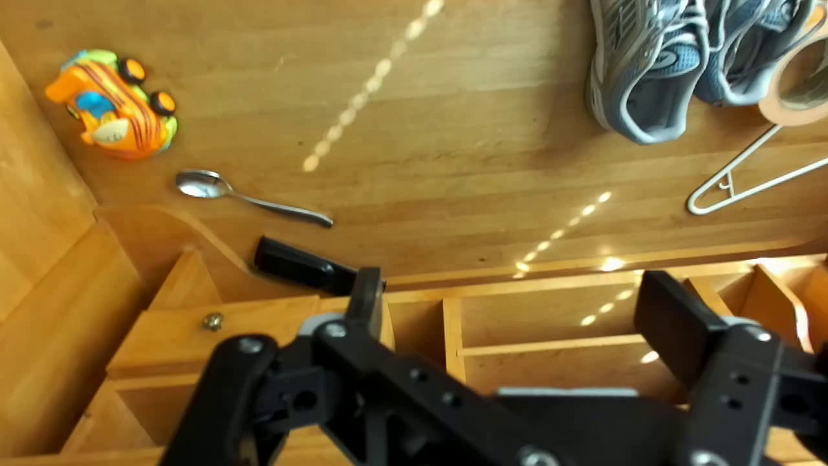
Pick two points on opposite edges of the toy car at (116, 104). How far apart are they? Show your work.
Actual size ~ 9.5 cm
Edge pixels: (80, 137), (145, 79)
Size in pixels = sqrt((145 - 80)**2 + (137 - 79)**2) = 87 px
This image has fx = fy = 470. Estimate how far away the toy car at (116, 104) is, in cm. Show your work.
Depth = focal length * actual size / size in pixels = 470 * 9.5 / 87 = 51.3 cm
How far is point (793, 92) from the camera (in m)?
0.552
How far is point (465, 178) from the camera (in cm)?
63.2
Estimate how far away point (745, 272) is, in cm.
52.2
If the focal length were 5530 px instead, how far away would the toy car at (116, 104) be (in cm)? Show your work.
Depth = focal length * actual size / size in pixels = 5530 * 9.5 / 87 = 603.9 cm
